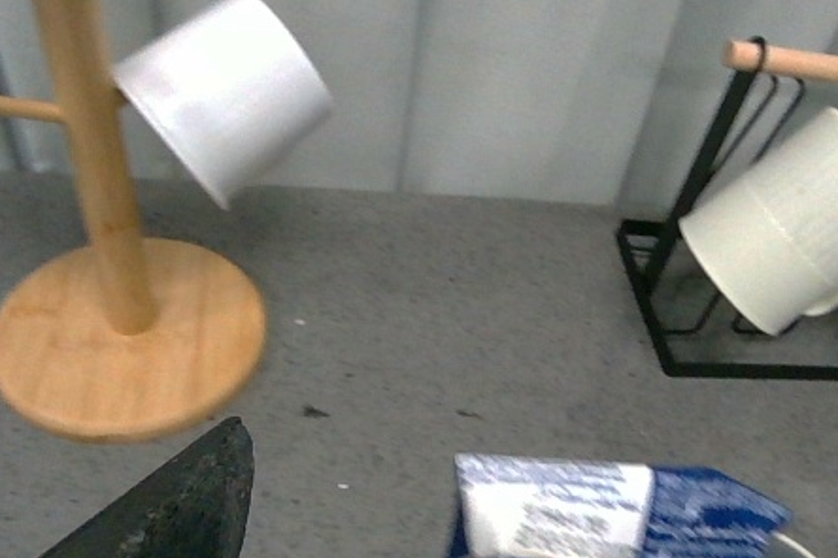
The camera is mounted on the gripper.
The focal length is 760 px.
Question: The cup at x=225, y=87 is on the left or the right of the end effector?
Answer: For the cup at x=225, y=87, it's left.

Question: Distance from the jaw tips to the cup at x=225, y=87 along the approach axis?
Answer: 0.224 m ahead.

